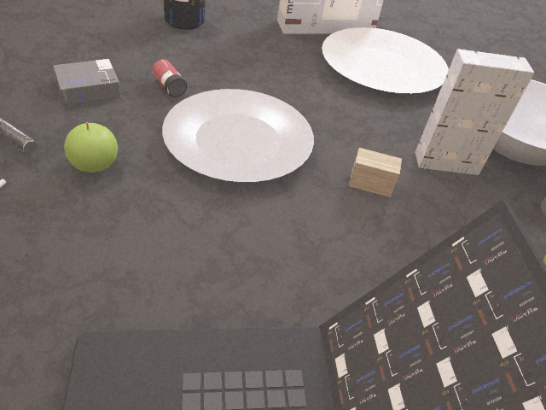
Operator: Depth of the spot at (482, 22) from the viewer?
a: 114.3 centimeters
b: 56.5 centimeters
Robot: a
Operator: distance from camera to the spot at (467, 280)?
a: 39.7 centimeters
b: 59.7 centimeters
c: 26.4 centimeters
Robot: a
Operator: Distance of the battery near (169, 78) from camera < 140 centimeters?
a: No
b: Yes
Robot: b
